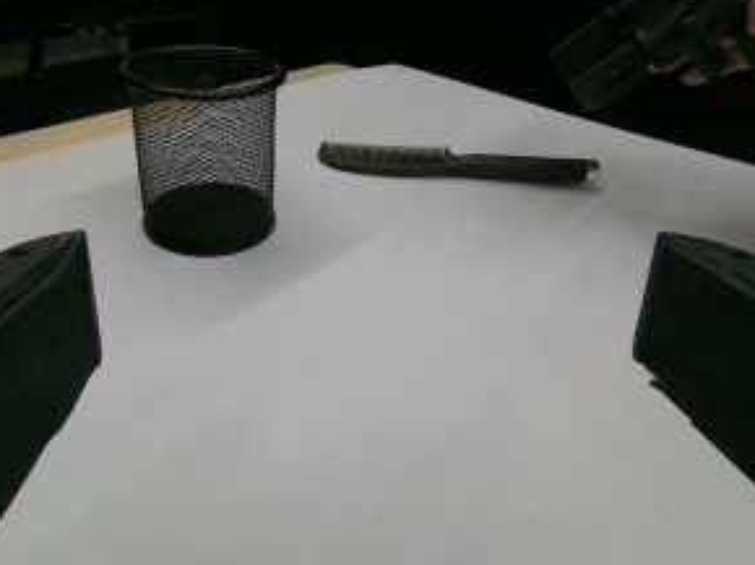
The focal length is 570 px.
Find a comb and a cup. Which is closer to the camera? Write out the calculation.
Comb: pixel (454, 165), depth: about 44.0 cm
Cup: pixel (204, 147), depth: about 29.5 cm
Compare the depths: 29.5 < 44.0
Answer: cup
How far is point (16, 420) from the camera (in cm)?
6.9
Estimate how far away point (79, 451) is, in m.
0.216
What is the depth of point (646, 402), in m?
0.258
